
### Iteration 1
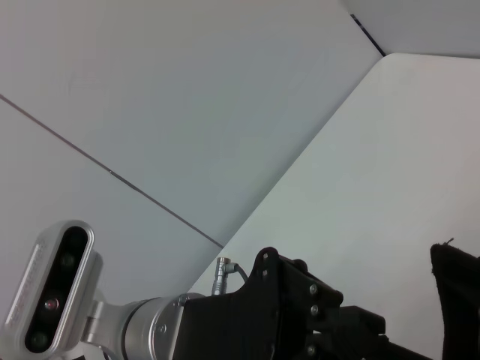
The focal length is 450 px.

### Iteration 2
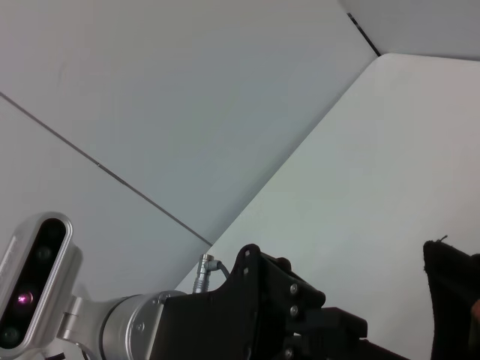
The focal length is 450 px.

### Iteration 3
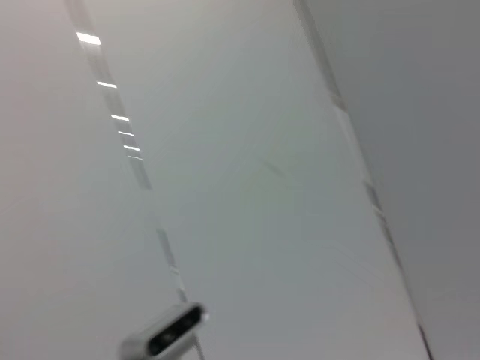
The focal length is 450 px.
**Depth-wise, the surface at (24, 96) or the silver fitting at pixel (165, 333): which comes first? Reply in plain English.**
That's the silver fitting at pixel (165, 333).

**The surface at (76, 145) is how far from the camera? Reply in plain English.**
80.0 cm, roughly.

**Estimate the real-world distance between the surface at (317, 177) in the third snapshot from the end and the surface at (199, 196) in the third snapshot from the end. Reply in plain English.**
Straight line: 18.8 cm.

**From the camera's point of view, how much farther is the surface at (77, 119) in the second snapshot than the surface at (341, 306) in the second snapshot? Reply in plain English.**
Depth difference is 14.4 cm.

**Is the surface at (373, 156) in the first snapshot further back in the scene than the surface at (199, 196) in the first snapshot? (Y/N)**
N

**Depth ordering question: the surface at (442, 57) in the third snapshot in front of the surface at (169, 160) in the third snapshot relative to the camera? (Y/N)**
Y

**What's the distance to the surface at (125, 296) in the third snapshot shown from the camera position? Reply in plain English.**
It's 79.5 cm away.

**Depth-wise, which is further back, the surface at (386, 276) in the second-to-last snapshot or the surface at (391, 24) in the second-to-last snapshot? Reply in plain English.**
Probably the surface at (391, 24) in the second-to-last snapshot.

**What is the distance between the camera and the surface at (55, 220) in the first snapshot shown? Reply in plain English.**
I'd estimate 64.0 cm.

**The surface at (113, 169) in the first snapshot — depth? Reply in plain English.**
Depth: 65.0 cm.

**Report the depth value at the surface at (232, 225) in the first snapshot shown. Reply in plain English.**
That's 75.3 cm.

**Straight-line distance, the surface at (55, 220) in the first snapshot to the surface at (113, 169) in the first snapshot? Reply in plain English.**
The distance is about 10.4 cm.

